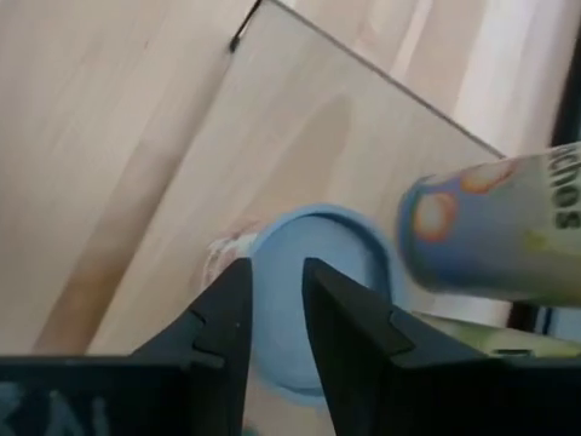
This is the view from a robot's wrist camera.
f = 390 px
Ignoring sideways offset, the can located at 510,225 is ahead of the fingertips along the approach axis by 0.04 m.
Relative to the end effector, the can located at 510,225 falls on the right.
